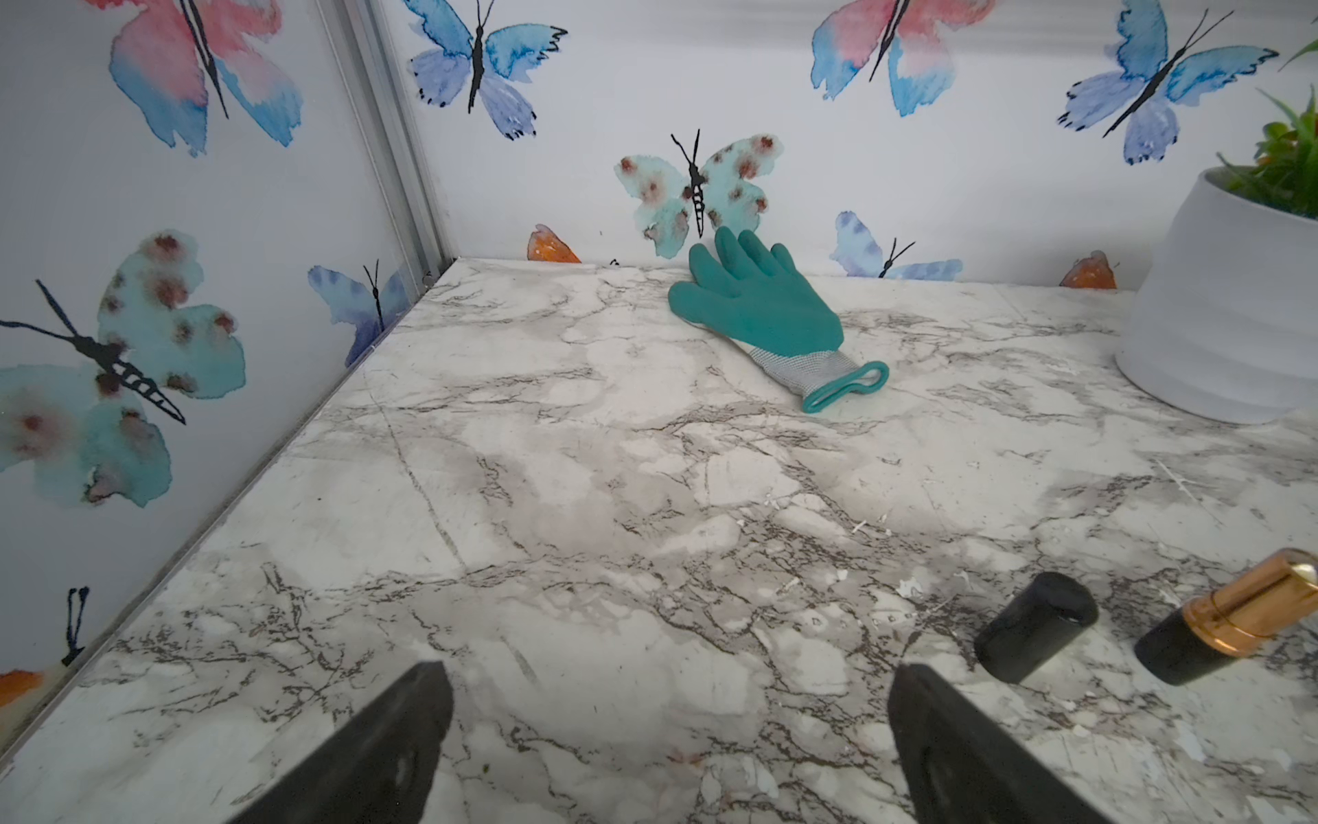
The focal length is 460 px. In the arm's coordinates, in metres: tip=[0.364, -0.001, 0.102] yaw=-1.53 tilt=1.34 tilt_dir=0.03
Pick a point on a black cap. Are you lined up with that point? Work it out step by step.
Black cap: pixel (1050, 613)
Where the gripper would land if lowered vertically: (661, 807)
Error right in the image ≈ 0.131 m
Error up in the image ≈ 0.039 m
Image right, in the arm's axes = (cos(yaw), sin(yaw)) = (cos(-1.53), sin(-1.53)) = (0.041, -0.999)
Image up, in the arm's axes = (-sin(yaw), cos(yaw)) = (0.999, 0.041)
Move = error right × image right + error up × image up = 0.131 × (0.041, -0.999) + 0.039 × (0.999, 0.041) = (0.044, -0.129) m
New position = tip + move = (0.364, -0.001) + (0.044, -0.129) = (0.408, -0.130) m
Distance to move = √(0.044² + (-0.129)²) = 0.136 m
Lined up (within 0.02 m)? 0.136 ≥ 0.02, so no
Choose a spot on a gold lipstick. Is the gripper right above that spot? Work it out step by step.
Gold lipstick: pixel (1183, 639)
Where the gripper would land if lowered vertically: (661, 807)
Error right in the image ≈ 0.193 m
Error up in the image ≈ 0.040 m
Image right, in the arm's axes = (cos(yaw), sin(yaw)) = (cos(-1.53), sin(-1.53)) = (0.041, -0.999)
Image up, in the arm's axes = (-sin(yaw), cos(yaw)) = (0.999, 0.041)
Move = error right × image right + error up × image up = 0.193 × (0.041, -0.999) + 0.040 × (0.999, 0.041) = (0.048, -0.191) m
New position = tip + move = (0.364, -0.001) + (0.048, -0.191) = (0.412, -0.192) m
Distance to move = √(0.048² + (-0.191)²) = 0.197 m
Lined up (within 0.02 m)? 0.197 ≥ 0.02, so no
